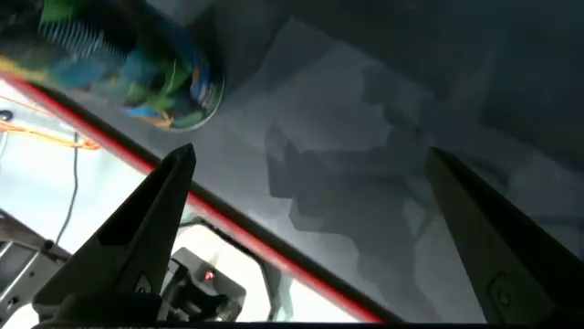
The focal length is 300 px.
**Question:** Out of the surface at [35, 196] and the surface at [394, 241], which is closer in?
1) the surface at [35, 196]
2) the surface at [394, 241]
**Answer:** 2

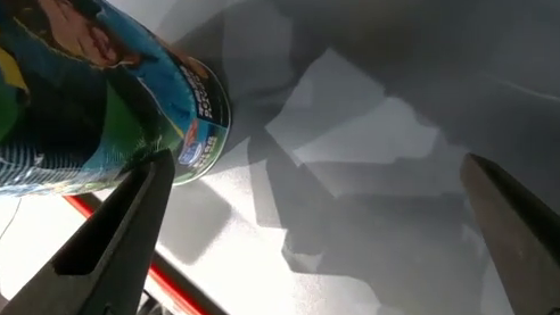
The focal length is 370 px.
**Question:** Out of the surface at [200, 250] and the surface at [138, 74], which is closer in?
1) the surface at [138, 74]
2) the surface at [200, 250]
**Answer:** 1

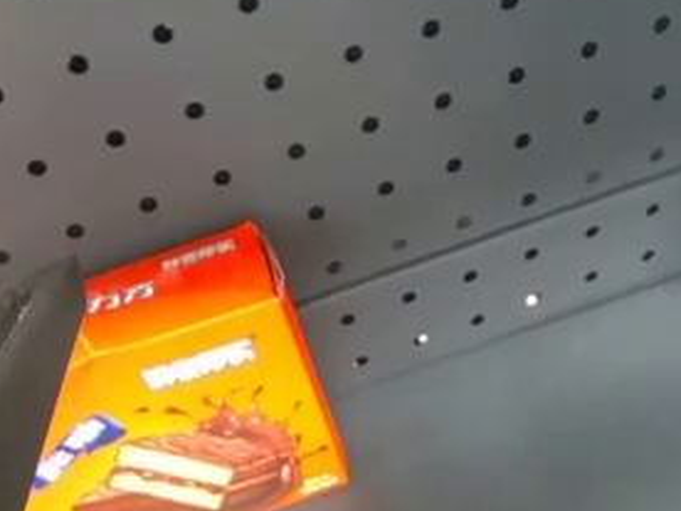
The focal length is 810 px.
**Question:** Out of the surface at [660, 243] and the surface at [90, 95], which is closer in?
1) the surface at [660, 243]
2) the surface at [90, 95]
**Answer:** 2

